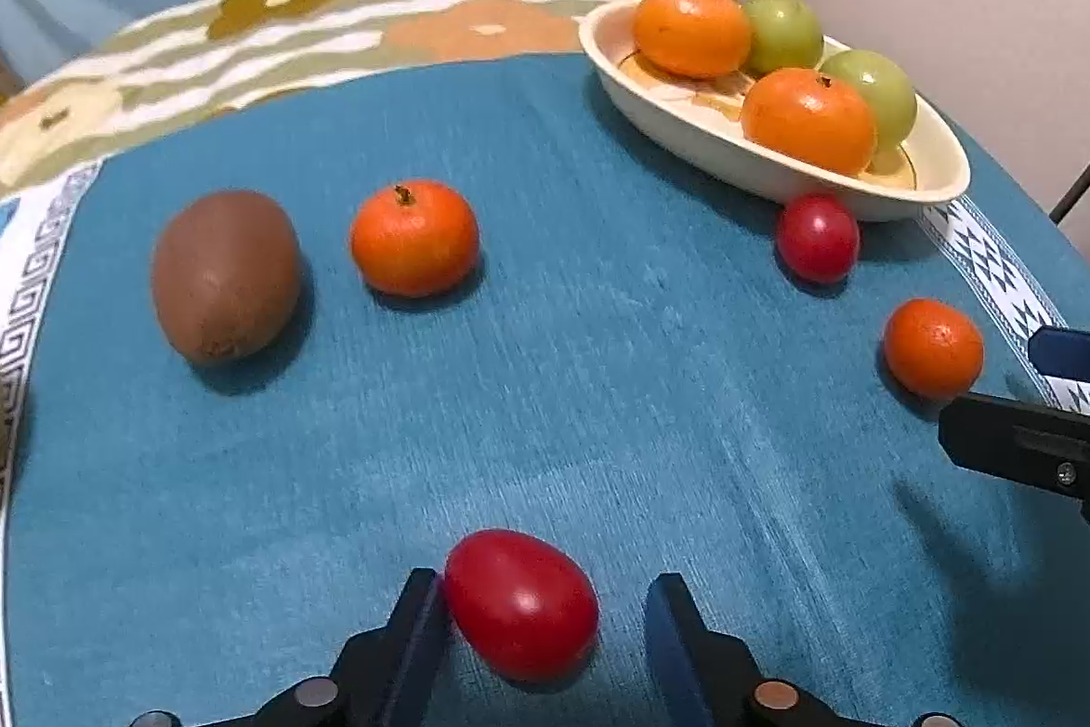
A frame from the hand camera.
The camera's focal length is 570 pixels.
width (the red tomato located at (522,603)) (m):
0.04
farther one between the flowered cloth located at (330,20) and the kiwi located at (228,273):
flowered cloth
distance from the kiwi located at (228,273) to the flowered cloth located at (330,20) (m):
0.83
